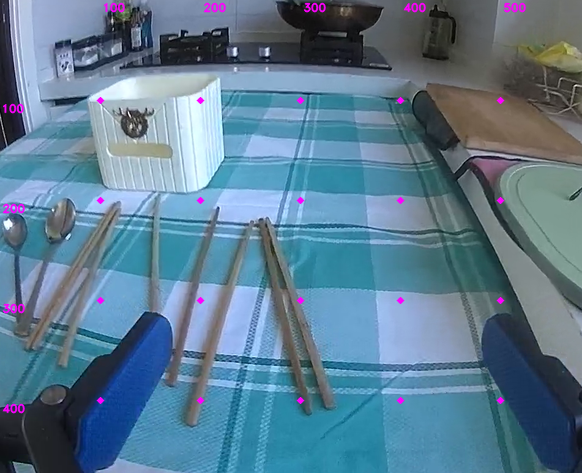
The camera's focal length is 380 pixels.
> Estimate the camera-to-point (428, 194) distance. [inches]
17.8
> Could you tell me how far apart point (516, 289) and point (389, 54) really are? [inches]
41.9
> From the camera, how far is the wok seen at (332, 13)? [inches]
33.9
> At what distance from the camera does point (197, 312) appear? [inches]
11.9
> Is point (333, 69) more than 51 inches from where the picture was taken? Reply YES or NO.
NO
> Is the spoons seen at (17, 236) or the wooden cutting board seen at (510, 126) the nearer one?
spoons
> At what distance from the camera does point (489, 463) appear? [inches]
7.1
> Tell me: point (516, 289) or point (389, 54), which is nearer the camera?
point (516, 289)
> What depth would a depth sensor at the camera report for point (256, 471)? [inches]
7.6
